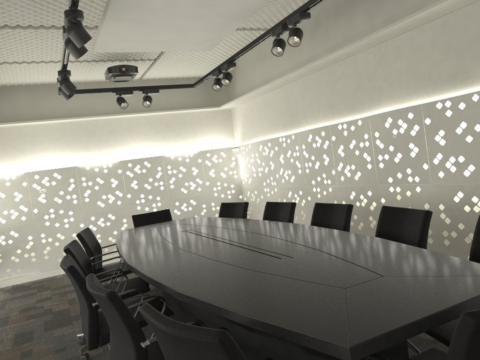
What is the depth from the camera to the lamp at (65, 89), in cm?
353.8
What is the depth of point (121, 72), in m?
4.609
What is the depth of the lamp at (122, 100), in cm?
436.7
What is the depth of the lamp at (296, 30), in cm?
281.2
